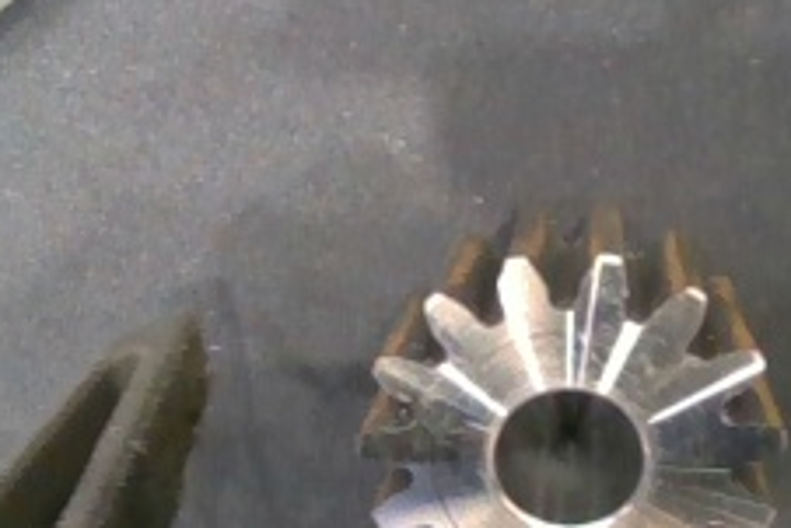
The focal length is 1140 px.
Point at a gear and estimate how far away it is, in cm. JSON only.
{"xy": [631, 442], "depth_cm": 11.1}
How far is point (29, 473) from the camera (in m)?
0.097
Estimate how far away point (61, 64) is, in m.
0.127
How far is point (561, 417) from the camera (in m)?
0.114
